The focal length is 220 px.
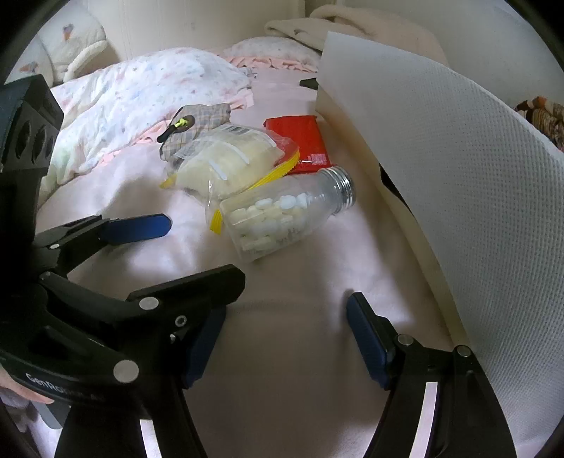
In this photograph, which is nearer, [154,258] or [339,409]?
[339,409]

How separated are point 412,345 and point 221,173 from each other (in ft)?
0.44

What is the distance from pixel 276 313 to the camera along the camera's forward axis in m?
0.11

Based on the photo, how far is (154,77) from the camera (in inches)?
10.69

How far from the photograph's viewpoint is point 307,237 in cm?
13.8

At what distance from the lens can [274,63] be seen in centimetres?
46.2

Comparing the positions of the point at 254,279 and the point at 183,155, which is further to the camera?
the point at 183,155

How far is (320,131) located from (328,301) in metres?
0.18

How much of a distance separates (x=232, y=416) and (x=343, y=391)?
0.06 meters

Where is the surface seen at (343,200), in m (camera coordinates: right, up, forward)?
(0.036, 0.025, 0.132)

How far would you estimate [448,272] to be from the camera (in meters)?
0.07

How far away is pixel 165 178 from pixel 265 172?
116mm

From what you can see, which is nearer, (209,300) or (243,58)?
(209,300)

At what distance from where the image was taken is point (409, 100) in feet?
0.23

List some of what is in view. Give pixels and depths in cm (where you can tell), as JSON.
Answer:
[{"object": "checked pouch", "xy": [201, 123], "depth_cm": 17.8}, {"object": "zip bag", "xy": [229, 159], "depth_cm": 12.9}, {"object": "red packet", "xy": [300, 141]}]

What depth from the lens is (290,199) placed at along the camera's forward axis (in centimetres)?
12.6

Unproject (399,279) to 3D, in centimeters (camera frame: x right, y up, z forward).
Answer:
(6.8, -2.4, 11.6)

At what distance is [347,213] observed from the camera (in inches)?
5.79
